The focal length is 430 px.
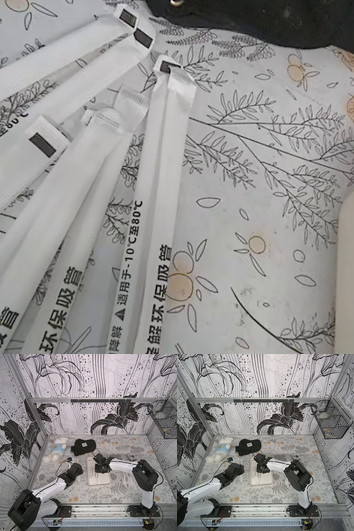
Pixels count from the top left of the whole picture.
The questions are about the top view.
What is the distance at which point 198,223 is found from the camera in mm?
190

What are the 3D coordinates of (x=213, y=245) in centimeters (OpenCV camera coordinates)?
(1.7, 2.8, 18.9)

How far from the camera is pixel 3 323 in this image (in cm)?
15.3

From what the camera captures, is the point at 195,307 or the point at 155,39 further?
the point at 155,39

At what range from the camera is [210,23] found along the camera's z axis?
219 mm

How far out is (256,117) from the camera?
218 millimetres

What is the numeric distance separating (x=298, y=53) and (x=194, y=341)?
0.156 m

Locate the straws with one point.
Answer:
[146, 240]

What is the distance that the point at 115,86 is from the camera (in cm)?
19.9

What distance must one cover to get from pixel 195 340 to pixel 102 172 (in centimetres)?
7.5

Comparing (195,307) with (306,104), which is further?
(306,104)

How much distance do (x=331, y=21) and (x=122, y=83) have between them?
11.1 cm

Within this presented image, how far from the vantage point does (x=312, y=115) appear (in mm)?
229

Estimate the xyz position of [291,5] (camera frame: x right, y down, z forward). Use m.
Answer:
(0.060, -0.082, 0.221)

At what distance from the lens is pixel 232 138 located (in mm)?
210

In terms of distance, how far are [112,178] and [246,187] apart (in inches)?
2.47

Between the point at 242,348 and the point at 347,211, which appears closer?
the point at 242,348

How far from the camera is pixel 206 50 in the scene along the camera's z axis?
0.221 meters
